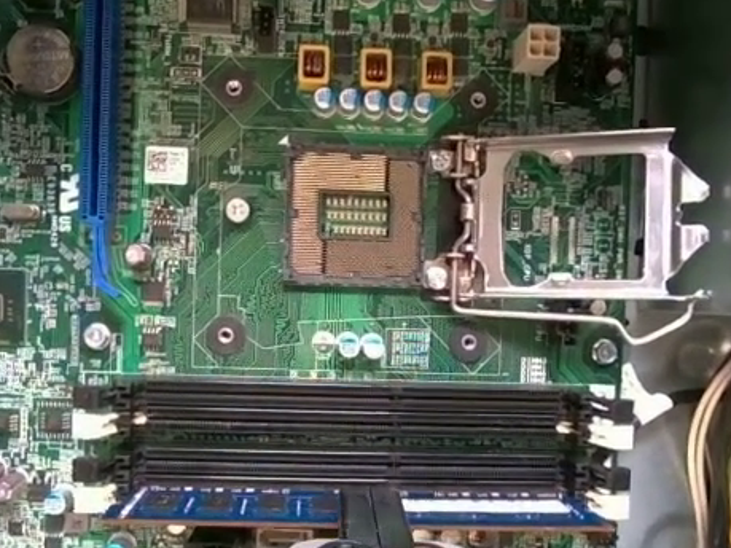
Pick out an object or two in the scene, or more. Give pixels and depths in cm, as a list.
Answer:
- ram [451,508]: 17.5 cm

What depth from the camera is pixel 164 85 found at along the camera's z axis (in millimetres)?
189

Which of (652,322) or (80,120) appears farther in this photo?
(652,322)

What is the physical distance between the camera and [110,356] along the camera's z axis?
0.185 metres

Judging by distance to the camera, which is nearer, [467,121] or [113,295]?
[113,295]

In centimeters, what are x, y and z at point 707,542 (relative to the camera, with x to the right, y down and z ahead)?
(11.0, 8.7, 20.3)

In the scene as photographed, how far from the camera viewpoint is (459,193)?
0.195 metres

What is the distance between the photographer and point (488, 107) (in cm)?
19.9

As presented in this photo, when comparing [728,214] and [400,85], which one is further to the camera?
[400,85]

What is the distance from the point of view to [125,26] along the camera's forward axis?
0.620 feet

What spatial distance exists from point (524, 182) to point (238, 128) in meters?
0.089

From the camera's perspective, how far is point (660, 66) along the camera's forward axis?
0.680 ft

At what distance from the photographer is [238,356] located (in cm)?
18.9

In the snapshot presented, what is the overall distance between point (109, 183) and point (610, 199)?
153 mm

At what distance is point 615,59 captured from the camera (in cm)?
19.3

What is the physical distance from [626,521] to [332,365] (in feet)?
0.374

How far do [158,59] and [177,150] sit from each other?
1.09 inches

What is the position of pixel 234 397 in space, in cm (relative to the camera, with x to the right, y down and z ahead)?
(-3.9, 3.7, 18.4)
